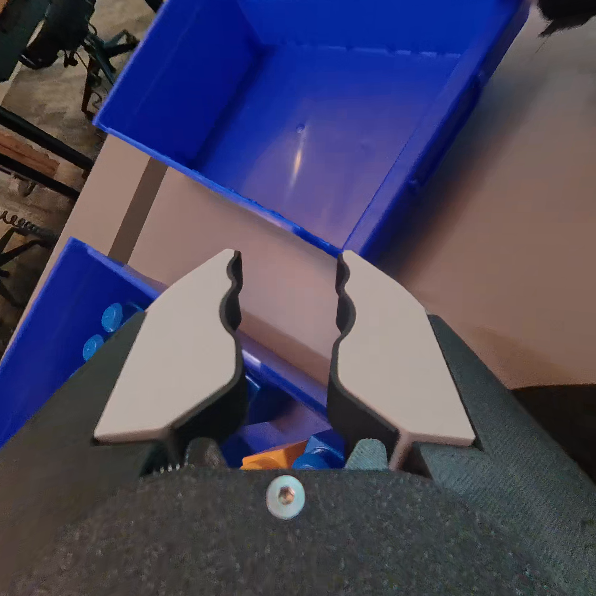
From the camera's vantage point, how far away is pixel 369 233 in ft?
0.640

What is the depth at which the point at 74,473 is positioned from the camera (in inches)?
2.21

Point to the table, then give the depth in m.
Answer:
(507, 226), 0.210 m

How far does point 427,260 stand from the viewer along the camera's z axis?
228 millimetres

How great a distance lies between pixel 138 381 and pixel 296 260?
216mm

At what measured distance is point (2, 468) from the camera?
56mm

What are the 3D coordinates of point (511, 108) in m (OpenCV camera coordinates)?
(0.153, -0.137, 0.224)

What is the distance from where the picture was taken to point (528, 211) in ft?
0.677

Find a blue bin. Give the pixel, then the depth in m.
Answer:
(34,349), 0.271 m

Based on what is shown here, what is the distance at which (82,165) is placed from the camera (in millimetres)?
1275

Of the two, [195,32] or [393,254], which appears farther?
[195,32]

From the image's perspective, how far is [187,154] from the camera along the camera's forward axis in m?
0.368

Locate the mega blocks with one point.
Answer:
[108,329]

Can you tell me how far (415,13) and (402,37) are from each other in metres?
0.025

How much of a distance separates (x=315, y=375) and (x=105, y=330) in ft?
0.689

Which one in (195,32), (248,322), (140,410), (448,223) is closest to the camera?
(140,410)

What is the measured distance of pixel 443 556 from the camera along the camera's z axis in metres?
0.046

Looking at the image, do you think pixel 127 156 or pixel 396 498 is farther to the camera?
pixel 127 156

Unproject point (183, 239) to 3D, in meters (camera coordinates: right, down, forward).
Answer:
(-0.128, -0.066, 0.350)

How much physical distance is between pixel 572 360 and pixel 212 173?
352mm
